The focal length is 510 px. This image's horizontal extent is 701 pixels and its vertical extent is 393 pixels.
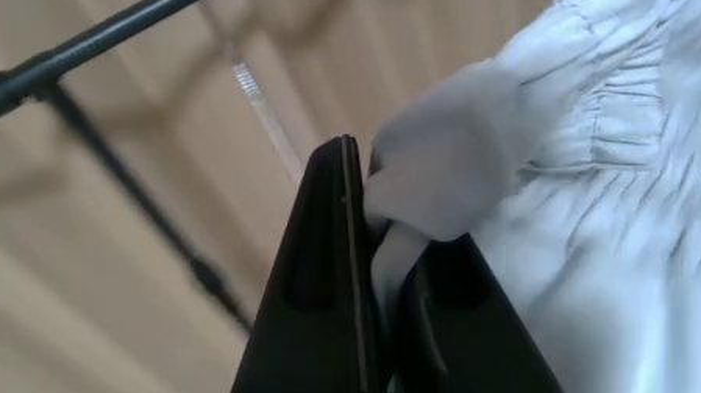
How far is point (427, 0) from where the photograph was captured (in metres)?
0.689

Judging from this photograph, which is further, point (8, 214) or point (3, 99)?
point (8, 214)

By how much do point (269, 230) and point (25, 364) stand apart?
441mm

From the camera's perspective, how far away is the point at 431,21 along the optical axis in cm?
70.8

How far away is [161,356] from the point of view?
846 millimetres

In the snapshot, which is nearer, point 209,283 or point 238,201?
point 209,283

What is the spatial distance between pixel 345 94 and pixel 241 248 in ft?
0.981

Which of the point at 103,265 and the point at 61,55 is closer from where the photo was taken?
the point at 61,55

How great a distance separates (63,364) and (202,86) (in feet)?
1.828

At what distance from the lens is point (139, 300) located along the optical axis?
78.3cm

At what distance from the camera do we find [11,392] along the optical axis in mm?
786

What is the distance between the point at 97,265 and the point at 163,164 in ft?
0.620

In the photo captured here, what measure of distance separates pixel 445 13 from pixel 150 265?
569 millimetres

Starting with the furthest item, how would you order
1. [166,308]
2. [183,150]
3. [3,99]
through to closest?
1. [166,308]
2. [183,150]
3. [3,99]

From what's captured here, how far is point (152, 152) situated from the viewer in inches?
25.64

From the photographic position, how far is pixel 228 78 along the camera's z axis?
595 mm

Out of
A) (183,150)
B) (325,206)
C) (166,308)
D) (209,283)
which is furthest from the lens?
(166,308)

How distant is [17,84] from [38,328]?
1.683 feet

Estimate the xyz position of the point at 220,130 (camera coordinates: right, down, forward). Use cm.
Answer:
(-17.0, -8.8, 65.3)

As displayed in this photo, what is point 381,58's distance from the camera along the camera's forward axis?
2.186ft

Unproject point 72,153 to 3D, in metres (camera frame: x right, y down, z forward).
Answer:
(-0.330, -0.051, 0.582)

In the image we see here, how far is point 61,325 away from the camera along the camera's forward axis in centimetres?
72.6

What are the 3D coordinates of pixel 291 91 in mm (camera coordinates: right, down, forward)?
(-73, -128, 607)
